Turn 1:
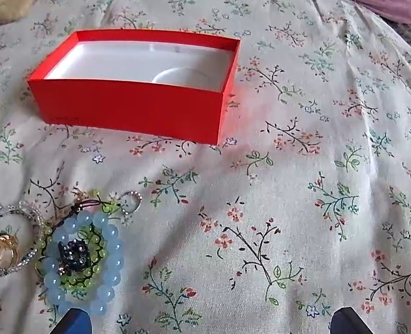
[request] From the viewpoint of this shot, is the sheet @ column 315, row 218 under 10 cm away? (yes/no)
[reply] no
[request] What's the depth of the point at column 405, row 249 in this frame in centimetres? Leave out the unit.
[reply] 17.7
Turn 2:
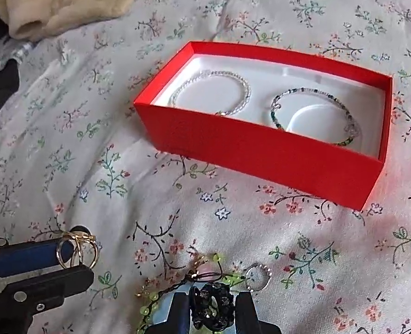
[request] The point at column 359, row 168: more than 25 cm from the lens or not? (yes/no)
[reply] no
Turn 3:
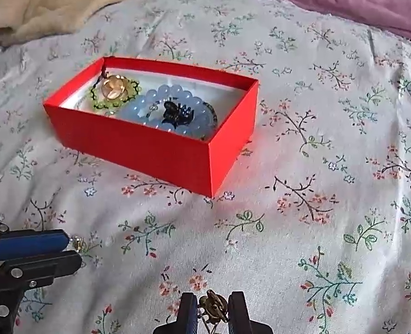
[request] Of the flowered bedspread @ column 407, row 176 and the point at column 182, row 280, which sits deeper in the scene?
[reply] flowered bedspread @ column 407, row 176
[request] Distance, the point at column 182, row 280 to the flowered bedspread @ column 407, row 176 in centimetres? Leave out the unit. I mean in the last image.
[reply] 22.1
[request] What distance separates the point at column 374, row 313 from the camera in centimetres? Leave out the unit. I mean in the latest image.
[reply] 14.1
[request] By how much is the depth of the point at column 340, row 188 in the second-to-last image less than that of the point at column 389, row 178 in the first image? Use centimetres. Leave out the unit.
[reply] 5.7
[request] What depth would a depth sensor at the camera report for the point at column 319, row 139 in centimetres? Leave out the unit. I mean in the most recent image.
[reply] 25.5
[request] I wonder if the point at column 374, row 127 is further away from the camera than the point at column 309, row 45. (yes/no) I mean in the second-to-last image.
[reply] no
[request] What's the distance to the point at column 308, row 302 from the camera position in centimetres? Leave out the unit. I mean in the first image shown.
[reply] 16.0
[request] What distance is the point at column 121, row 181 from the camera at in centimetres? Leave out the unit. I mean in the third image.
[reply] 23.3
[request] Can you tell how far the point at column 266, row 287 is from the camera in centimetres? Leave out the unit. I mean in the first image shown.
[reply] 16.8
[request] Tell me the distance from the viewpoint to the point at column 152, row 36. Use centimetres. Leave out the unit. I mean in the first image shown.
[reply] 26.9
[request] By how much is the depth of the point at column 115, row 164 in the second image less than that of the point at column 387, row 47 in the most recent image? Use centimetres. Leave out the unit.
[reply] 10.4
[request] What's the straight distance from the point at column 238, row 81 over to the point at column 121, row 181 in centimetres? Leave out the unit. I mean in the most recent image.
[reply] 13.2
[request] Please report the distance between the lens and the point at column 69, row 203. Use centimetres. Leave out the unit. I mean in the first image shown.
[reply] 20.1
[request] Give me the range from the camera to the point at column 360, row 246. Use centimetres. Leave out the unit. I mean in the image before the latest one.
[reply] 16.0
